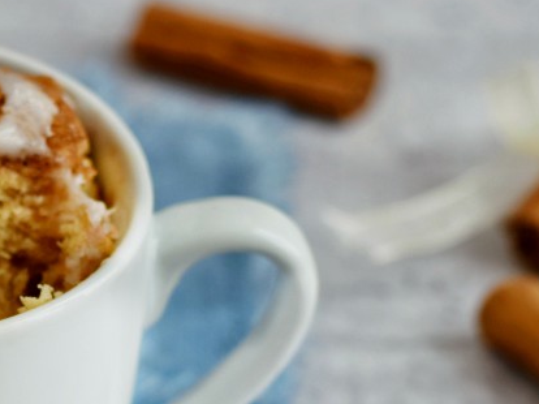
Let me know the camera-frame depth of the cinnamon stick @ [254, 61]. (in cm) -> 57.8 cm.
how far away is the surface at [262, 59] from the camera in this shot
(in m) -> 0.578 m.
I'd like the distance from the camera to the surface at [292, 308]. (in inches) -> 16.2 in.
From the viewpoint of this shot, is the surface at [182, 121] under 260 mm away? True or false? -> False.
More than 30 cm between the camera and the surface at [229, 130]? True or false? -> True.
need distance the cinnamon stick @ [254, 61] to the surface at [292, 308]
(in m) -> 0.180 m.
